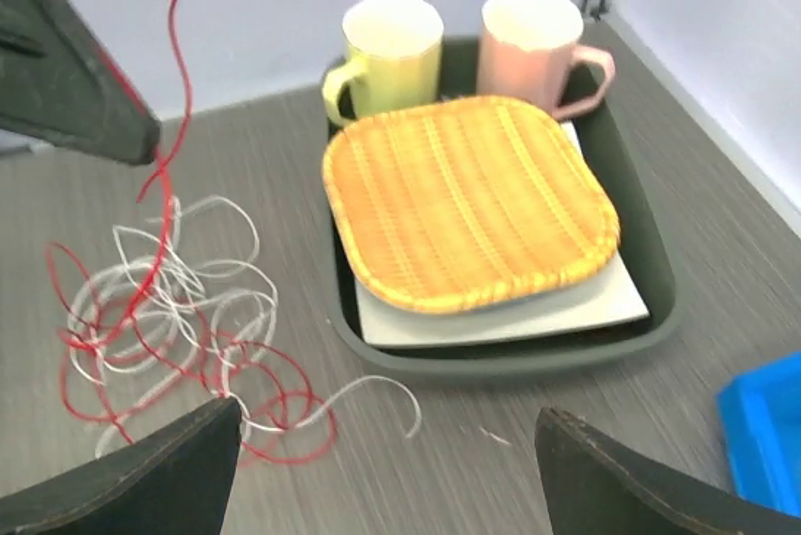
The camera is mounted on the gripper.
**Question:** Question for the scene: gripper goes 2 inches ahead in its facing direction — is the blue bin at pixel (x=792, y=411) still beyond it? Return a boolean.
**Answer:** True

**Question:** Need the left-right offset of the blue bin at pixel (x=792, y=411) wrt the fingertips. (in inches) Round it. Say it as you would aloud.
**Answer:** Right: eleven inches

